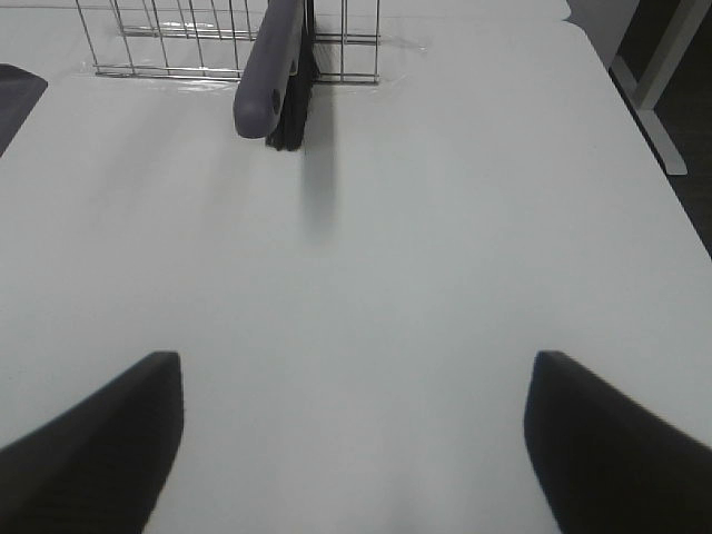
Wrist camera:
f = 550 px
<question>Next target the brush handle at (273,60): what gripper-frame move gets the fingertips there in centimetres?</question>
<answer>left: 5.3 centimeters, then up: 5.5 centimeters, then forward: 32.0 centimeters</answer>
